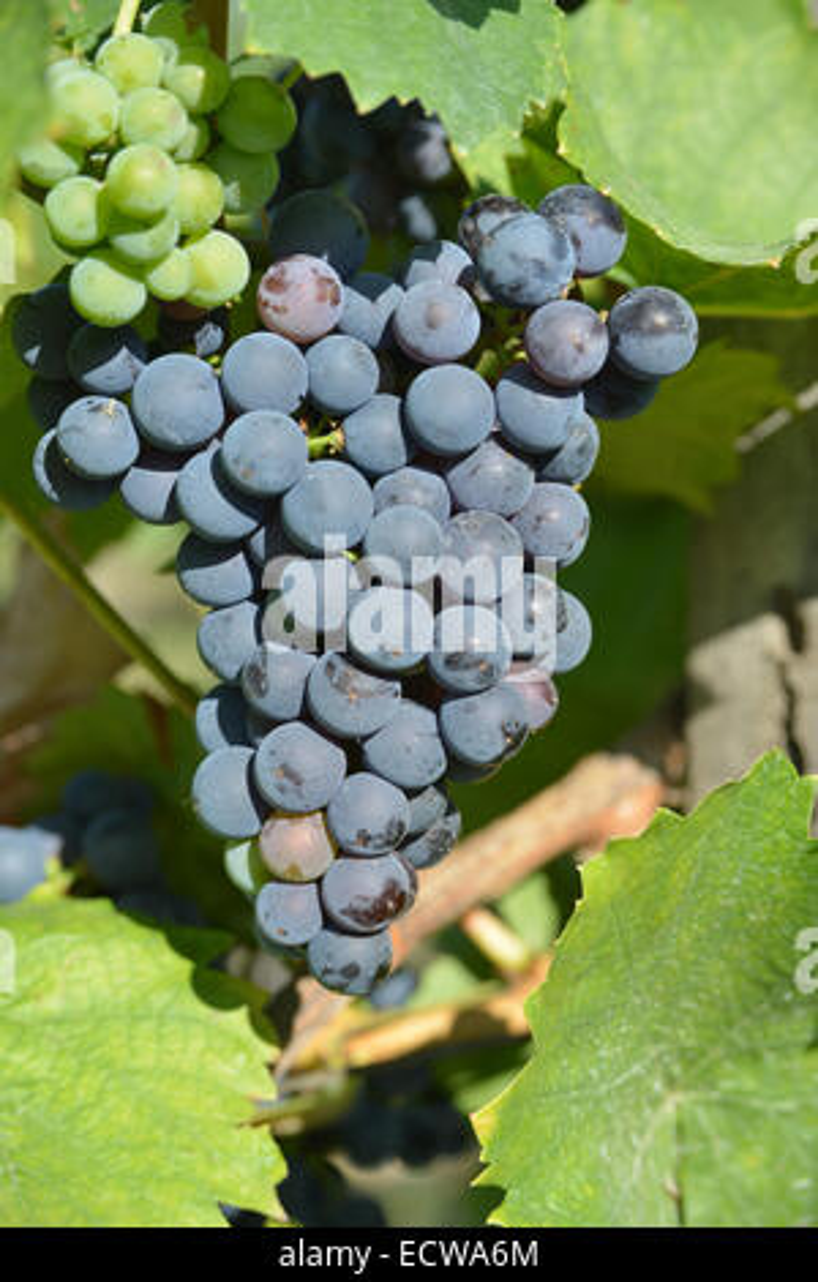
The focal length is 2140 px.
- From this photo, how wide is the bunch of purple grapes at (x=366, y=530)?
A) 13cm
B) 6cm
C) 9cm
D) 4cm
- C) 9cm
- Please give distance of the dark blue grape at (x=524, y=260) from the bunch of purple grapes at (x=366, y=530). I need it in centimeters. No need to be exact.
- 5cm
- Is the unripe green grape at (x=257, y=115) small enough across to fit a 3cm opening?
A) No
B) Yes
- B) Yes
- How far is the bunch of purple grapes at (x=366, y=530) from me, looking through this camera?
A) 16cm
B) 8cm
C) 34cm
- C) 34cm
- real length of the bunch of purple grapes at (x=366, y=530)?
A) 7cm
B) 13cm
- B) 13cm
- Before I pick it up, is the dark blue grape at (x=524, y=260) wider than 3.1cm?
A) No
B) Yes
- A) No
